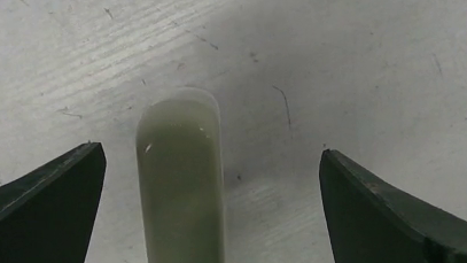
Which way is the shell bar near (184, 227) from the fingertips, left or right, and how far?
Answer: Estimate: 0.3in left.
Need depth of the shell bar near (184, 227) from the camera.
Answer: About 6.1in from the camera.
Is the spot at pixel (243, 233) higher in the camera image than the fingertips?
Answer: No.
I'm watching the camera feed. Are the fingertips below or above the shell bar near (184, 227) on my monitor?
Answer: In the picture, the fingertips are above the shell bar near (184, 227).
